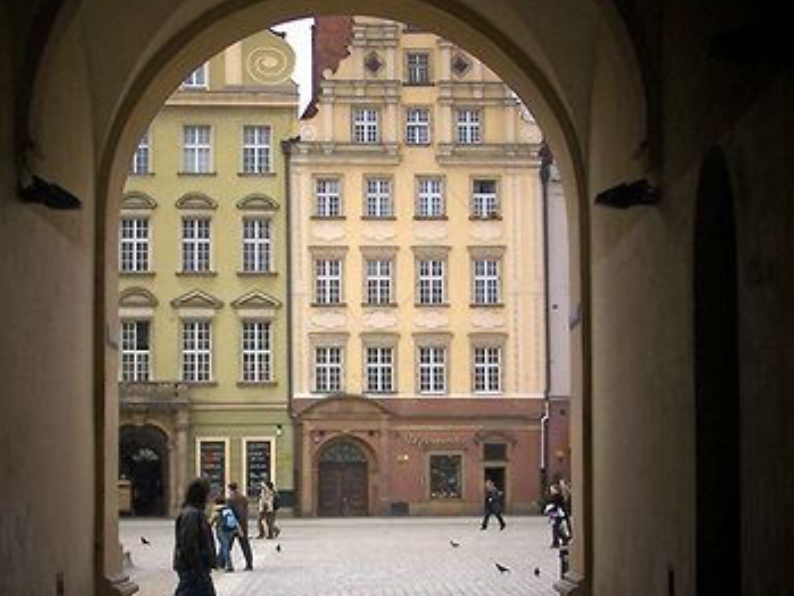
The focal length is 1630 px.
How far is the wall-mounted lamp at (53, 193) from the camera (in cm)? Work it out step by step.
Edges: (18, 186), (82, 204)
Actual size: about 41.4 cm
Size in the image = sqrt((82 - 18)^2 + (204 - 186)^2) = 66 px
Depth = focal length * actual size / size in the image = 1630 * 41.4 / 66 = 1022.5 cm
